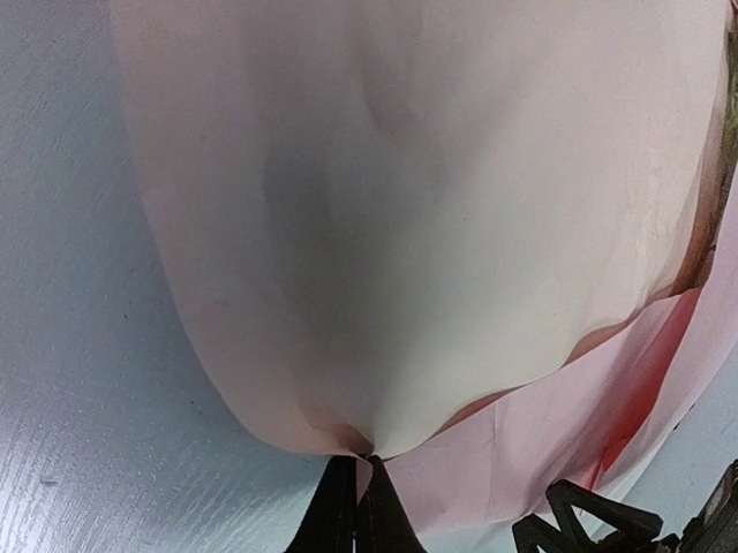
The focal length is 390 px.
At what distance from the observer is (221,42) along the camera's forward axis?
0.051m

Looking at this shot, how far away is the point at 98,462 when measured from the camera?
62mm

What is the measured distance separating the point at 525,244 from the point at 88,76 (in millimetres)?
103

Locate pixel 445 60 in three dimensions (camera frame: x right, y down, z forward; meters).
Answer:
(0.017, -0.041, 0.069)

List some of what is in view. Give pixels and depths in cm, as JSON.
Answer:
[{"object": "sheet", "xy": [415, 207], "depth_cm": 7.8}]

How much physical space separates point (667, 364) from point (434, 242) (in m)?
0.212

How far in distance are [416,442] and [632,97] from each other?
13.7 cm

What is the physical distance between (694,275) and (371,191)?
0.268 m

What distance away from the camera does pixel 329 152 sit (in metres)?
0.065

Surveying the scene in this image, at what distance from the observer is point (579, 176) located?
10.2cm

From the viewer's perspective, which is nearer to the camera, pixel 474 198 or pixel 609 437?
pixel 474 198

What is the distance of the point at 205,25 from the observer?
0.049 m

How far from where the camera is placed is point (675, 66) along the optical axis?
11.9 centimetres

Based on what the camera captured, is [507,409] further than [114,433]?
Yes

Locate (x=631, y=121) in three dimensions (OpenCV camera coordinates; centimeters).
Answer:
(9.6, -5.2, 10.9)

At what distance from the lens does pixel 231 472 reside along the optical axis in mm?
79

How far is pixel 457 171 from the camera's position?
8.0 centimetres

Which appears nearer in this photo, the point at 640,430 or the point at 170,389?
the point at 170,389
